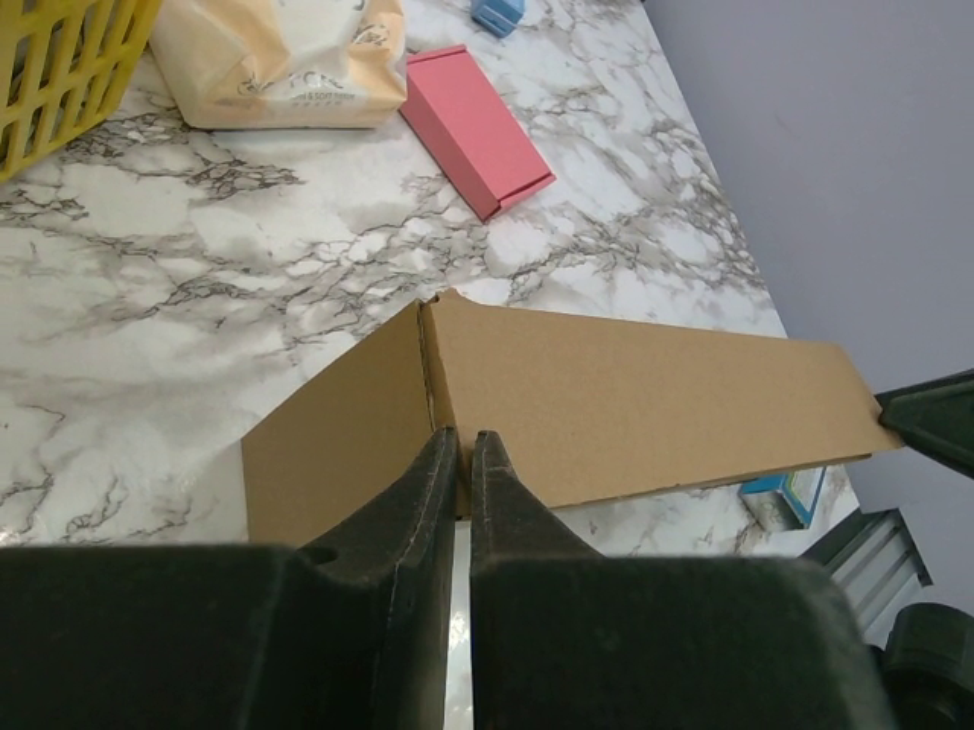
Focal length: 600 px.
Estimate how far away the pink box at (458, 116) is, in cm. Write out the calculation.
Actual span ≈ 12.9 cm
Edges: (416, 55), (517, 202)
Span in pixels = √((517 − 416)² + (202 − 55)²) = 178 px
Distance = focal length × actual span ÷ span in pixels = 600 × 12.9 ÷ 178 = 43.5 cm
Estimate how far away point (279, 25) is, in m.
0.316
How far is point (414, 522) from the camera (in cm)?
8.9
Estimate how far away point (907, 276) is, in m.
0.646
